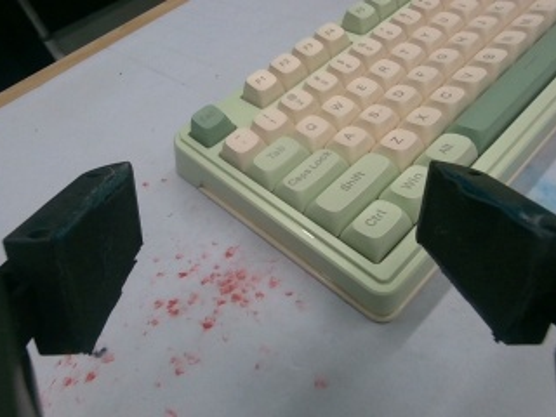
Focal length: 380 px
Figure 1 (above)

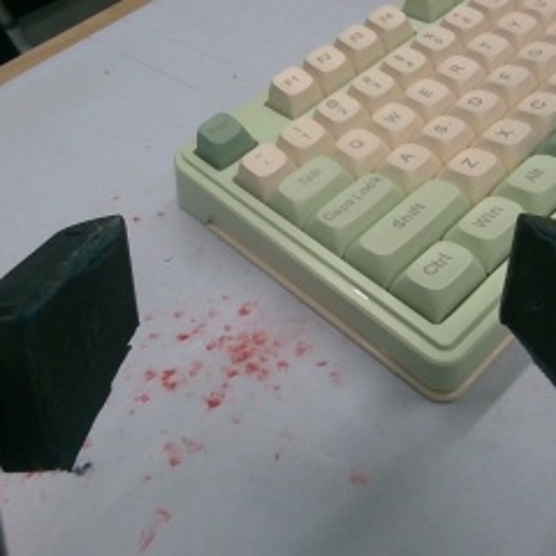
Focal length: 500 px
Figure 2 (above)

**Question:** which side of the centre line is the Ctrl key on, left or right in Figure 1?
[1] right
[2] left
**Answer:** 1

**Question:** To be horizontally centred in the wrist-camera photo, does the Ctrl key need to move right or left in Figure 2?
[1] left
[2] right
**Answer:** 1

